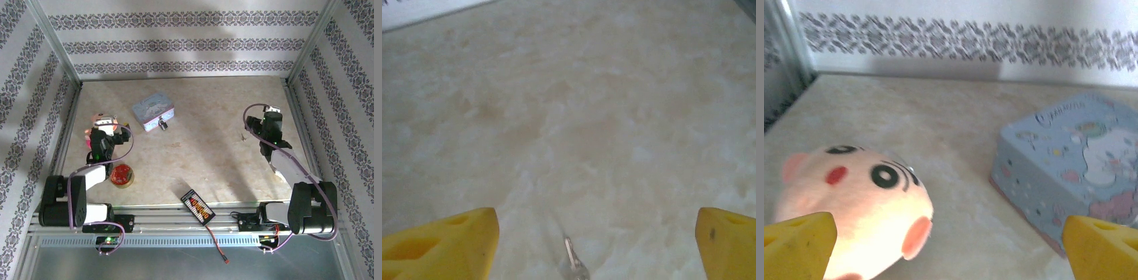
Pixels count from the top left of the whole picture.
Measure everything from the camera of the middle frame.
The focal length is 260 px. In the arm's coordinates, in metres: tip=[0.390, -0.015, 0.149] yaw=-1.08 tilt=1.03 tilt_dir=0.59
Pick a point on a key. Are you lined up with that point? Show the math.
Key: pixel (573, 260)
Going straight down, the gripper lands at: (624, 260)
Error right in the image ≈ -0.042 m
Error up in the image ≈ 0.000 m
Image right, in the arm's axes = (cos(yaw), sin(yaw)) = (cos(-1.08), sin(-1.08)) = (0.471, -0.882)
Image up, in the arm's axes = (-sin(yaw), cos(yaw)) = (0.882, 0.471)
Move = error right × image right + error up × image up = -0.042 × (0.471, -0.882) + 0.000 × (0.882, 0.471) = (-0.020, 0.037) m
Goal = tip + move = (0.390, -0.015) + (-0.020, 0.037) = (0.370, 0.022) m
Distance to move = √((-0.020)² + 0.037²) = 0.042 m
Lined up (within 0.02 m)? 0.042 ≥ 0.02, so no
